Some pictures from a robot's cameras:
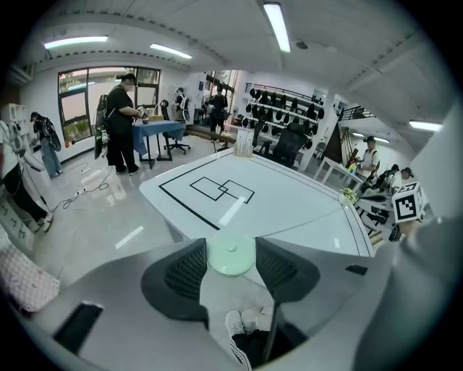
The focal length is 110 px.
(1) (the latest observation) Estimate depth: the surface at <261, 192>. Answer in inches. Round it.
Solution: 14
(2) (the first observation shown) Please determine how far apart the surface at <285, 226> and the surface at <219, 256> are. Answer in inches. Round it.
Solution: 9
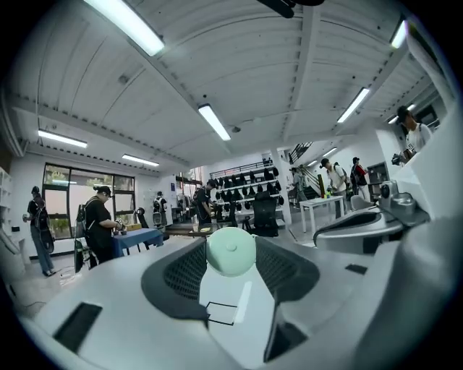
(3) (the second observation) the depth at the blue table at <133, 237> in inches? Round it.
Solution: 46
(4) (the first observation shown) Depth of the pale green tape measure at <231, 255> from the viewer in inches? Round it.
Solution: 3
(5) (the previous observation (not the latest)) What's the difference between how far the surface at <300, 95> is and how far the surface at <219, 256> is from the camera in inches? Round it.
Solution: 217
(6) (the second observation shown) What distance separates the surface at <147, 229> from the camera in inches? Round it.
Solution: 64
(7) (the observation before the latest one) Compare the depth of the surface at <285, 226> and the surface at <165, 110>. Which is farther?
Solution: surface at <165, 110>
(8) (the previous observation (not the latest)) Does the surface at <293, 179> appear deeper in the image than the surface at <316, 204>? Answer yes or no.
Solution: yes
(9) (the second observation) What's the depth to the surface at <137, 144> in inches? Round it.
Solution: 90
